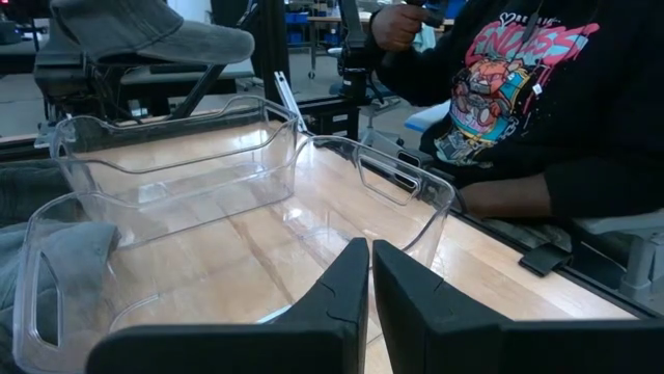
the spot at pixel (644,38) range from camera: 41 cm
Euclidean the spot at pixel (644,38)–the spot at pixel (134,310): 64 cm
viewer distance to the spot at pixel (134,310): 29 cm
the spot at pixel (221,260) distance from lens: 35 cm
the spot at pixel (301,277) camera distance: 33 cm
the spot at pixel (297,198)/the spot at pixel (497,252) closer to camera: The spot at pixel (497,252)
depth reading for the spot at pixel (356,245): 10 cm
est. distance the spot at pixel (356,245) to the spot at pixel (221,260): 29 cm
